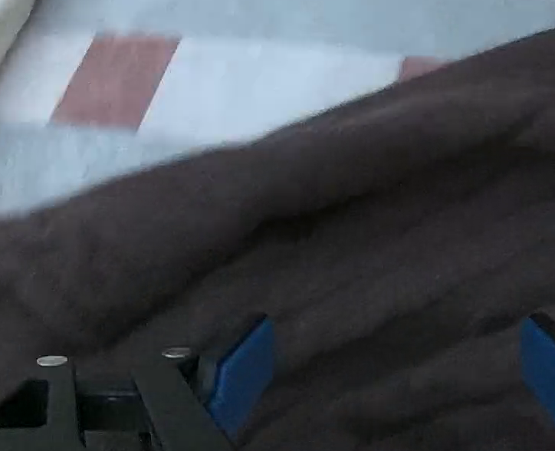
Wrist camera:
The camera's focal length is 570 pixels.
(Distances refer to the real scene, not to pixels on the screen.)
How far is point (226,171) from point (132,267)? 5.0 centimeters
Is it more than 20 centimeters from the camera to point (154,384)? no
Depth reading at point (226,171)? 21.9 centimeters
In terms of distance from the camera, by what margin does point (293,54) exceed point (307,435)? 10.7 centimeters
Depth to point (464,158), please. 22.9 centimeters
How far is point (464,158) from point (293,54)? 13.4 centimeters
